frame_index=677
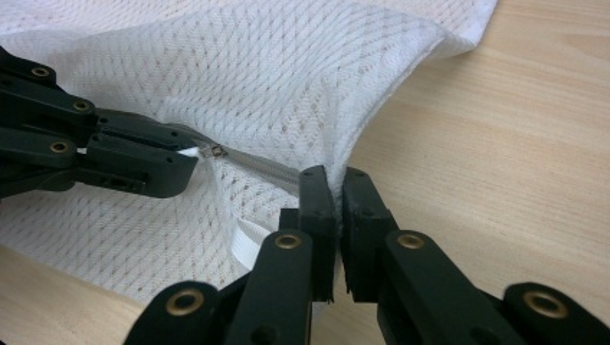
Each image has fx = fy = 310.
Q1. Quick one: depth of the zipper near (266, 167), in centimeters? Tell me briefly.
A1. Roughly 14.6 centimetres from the viewpoint.

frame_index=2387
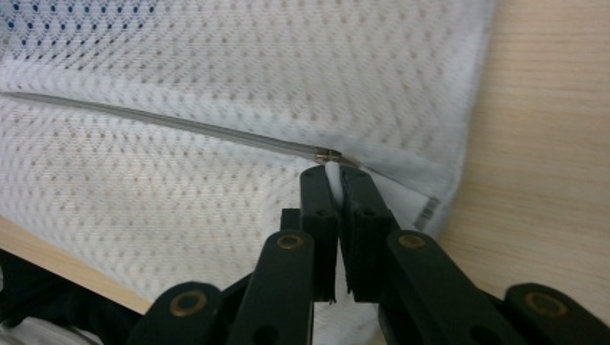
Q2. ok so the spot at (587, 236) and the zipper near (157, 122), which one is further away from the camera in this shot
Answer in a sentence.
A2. That's the zipper near (157, 122).

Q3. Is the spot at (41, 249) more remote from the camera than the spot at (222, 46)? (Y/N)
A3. Y

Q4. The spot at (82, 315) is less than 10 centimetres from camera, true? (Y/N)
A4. N

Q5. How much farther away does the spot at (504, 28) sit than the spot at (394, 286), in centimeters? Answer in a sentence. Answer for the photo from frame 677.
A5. The spot at (504, 28) is farther by 11.2 centimetres.

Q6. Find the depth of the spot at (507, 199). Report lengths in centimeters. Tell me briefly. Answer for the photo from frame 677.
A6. 14.3 centimetres or so.

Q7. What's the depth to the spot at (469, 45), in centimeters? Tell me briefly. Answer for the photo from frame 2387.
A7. Roughly 10.9 centimetres from the viewpoint.

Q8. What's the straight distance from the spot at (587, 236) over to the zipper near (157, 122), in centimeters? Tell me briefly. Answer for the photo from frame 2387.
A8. Close to 18.4 centimetres.

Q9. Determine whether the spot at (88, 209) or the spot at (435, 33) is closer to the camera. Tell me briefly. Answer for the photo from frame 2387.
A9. Should be the spot at (435, 33).

